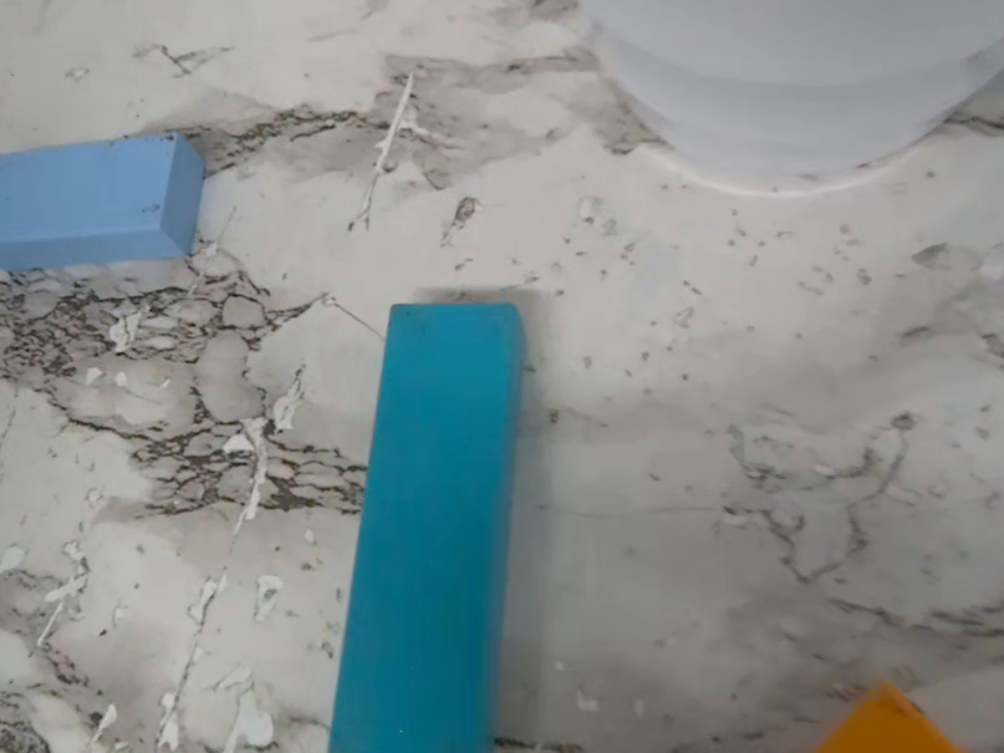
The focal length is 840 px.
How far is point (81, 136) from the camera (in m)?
0.26
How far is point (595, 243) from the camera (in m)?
0.20
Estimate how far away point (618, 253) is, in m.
0.20
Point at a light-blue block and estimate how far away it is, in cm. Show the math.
Location: (92, 201)
Edge pixels: (82, 143), (93, 263)
Span in the image = √((93 − 82)² + (263 − 143)²) = 121 px
Physical span ≈ 3.2 cm
Depth = focal length × physical span / span in the image = 840 × 3.2 / 121 = 22.2 cm
